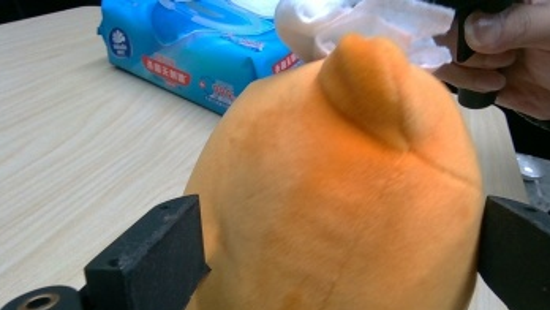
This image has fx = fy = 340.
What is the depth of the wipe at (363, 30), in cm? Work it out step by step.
True size ≈ 5.0 cm
Edges: (276, 24), (433, 36)
Size in pixels = √((433 − 276)² + (36 − 24)²) = 157 px
Distance = focal length × true size ÷ size in pixels = 340 × 5.0 ÷ 157 = 10.8 cm
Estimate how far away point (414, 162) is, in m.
0.080
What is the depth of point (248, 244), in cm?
9.6
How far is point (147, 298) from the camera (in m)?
0.064
